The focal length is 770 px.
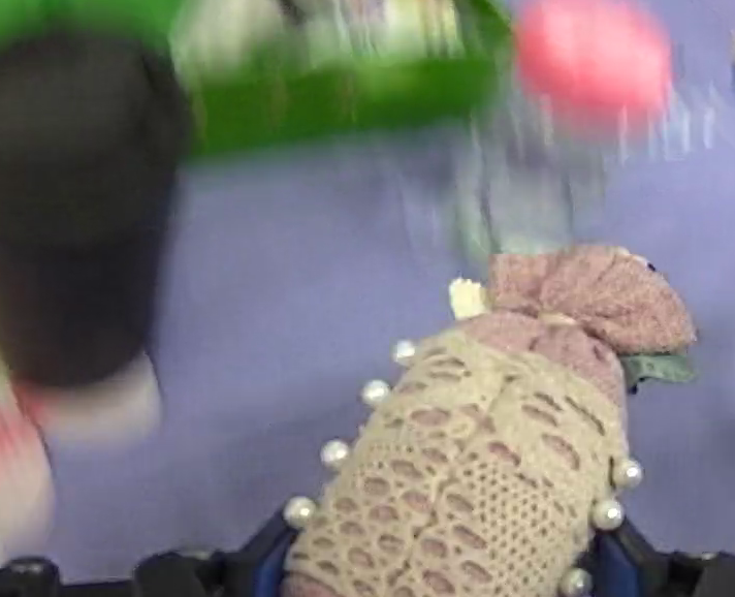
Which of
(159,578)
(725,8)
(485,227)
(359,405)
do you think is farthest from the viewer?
(725,8)

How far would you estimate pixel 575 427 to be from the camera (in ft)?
0.40

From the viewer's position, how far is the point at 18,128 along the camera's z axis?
186 millimetres

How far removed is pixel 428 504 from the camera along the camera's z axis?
0.371 feet

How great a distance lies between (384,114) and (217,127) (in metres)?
0.09

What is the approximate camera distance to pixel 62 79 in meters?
0.20

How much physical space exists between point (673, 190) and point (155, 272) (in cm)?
30.6

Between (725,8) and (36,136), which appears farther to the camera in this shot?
(725,8)

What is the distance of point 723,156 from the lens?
0.45 meters

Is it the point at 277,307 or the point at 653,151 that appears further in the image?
the point at 653,151

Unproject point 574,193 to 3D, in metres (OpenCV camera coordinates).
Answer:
(0.085, -0.044, 0.309)

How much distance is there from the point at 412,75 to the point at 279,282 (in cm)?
11.6

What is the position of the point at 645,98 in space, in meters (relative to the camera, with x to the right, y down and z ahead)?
(0.104, -0.077, 0.271)

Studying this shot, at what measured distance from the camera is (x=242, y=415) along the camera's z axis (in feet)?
0.94

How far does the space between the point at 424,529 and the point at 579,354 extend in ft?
0.15

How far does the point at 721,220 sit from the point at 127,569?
36.2cm

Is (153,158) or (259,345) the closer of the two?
(153,158)

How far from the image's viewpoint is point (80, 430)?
0.873 feet

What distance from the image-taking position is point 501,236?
0.33 meters

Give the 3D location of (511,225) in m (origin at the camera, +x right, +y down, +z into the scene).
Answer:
(0.062, -0.032, 0.327)

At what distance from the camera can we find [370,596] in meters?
0.11

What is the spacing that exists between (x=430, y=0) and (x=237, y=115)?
0.421 feet

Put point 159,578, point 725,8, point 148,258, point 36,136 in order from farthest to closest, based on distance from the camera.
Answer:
point 725,8 → point 148,258 → point 36,136 → point 159,578
